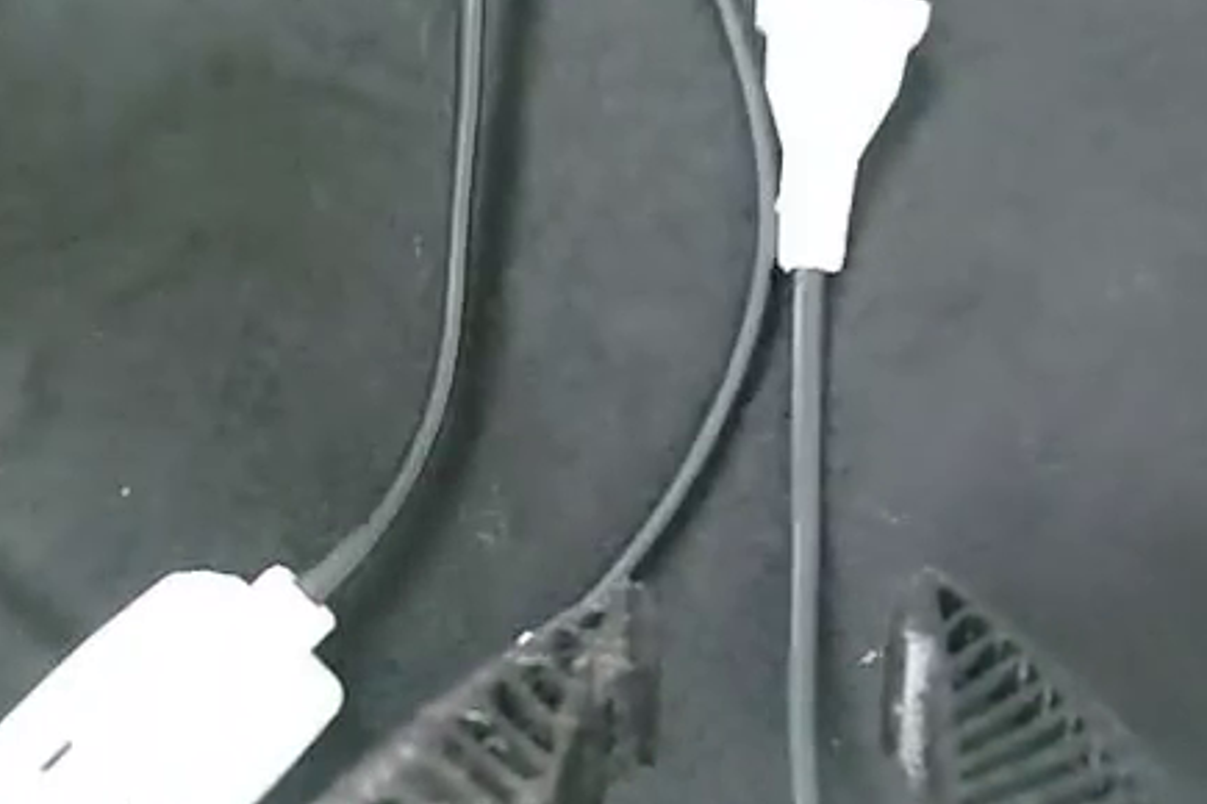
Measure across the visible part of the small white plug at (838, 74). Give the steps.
True span ≈ 1.9 cm
Endpoints: (767, 74), (903, 74)
Span in the image = 903 - 767 = 136 px
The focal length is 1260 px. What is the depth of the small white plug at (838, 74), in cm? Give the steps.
Distance from the camera = focal length · true span / span in the image = 1260 · 1.9 / 136 = 17.6 cm
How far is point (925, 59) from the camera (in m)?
0.183
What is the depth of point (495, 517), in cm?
18.3
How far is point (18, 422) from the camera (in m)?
0.185
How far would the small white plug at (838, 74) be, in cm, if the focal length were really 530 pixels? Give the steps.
Distance from the camera = focal length · true span / span in the image = 530 · 1.9 / 136 = 7.4 cm
